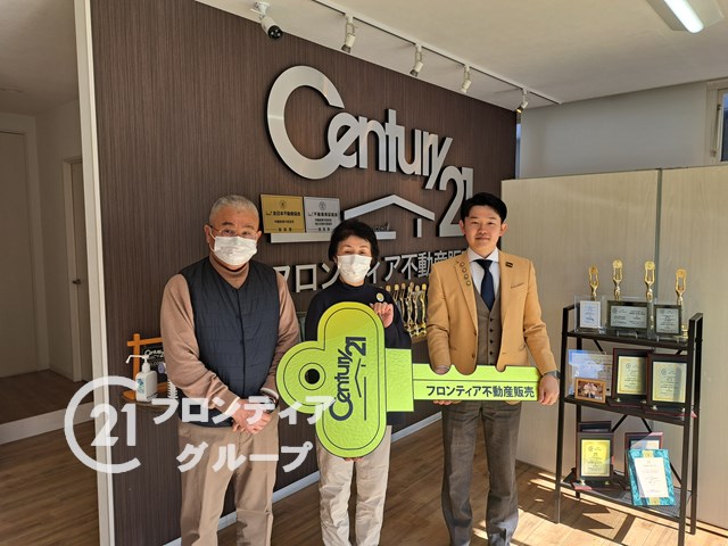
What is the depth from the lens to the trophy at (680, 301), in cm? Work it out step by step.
Edge pixels: (683, 268), (683, 336)
Physical size across the view: about 33.0 cm
Apparent size = 336 - 268 = 68 px
Focal length: about 500 px
Depth = focal length * physical size / apparent size = 500 * 33.0 / 68 = 242.6 cm
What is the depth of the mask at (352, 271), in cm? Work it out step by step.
Edge pixels: (337, 267), (370, 267)
Physical size across the view: about 12.9 cm
Apparent size = 370 - 337 = 33 px
Depth = focal length * physical size / apparent size = 500 * 12.9 / 33 = 195.5 cm
